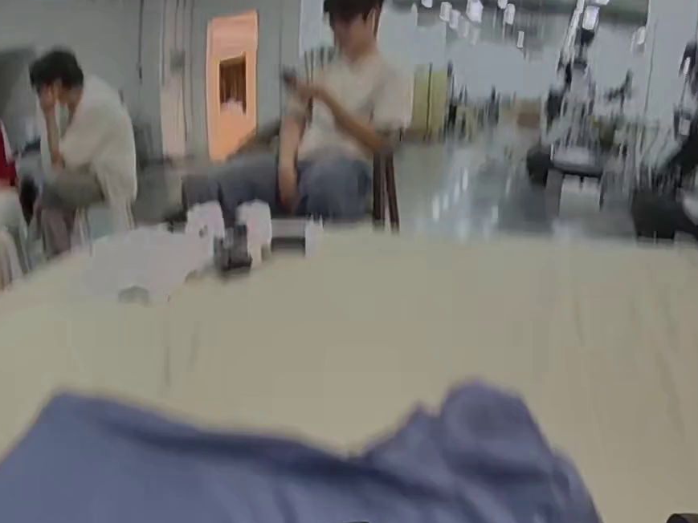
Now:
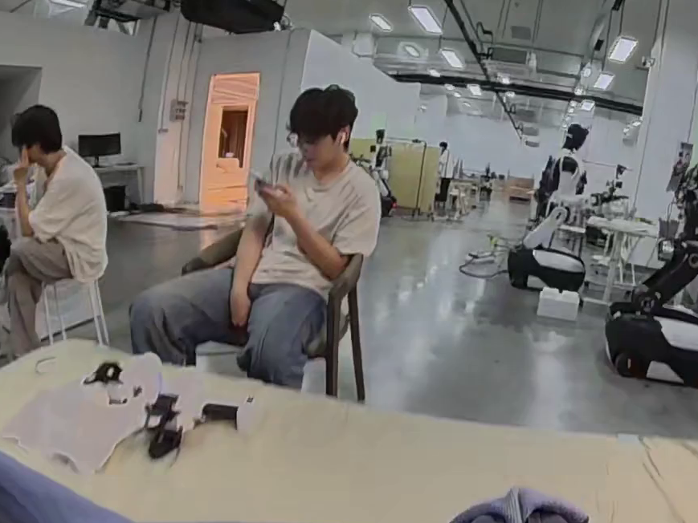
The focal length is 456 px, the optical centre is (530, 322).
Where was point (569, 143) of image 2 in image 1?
[578, 43]
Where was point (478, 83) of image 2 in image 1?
[477, 1]
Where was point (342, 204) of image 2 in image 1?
[377, 82]
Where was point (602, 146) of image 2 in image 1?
[608, 55]
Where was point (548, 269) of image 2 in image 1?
[566, 164]
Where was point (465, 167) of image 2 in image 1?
[470, 93]
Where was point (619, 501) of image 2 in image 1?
[667, 283]
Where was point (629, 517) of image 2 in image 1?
[678, 292]
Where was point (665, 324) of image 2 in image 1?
[686, 203]
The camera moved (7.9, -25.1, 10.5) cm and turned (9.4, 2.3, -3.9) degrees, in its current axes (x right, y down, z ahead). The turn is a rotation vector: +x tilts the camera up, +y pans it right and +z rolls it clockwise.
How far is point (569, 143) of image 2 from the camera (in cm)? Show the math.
Same point in image 1: (578, 43)
Lens distortion: too large to triangulate
Depth by eye ≈ 389.5 cm
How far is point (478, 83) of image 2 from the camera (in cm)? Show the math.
Same point in image 1: (477, 1)
Lens distortion: too large to triangulate
Depth by eye ≈ 672.4 cm
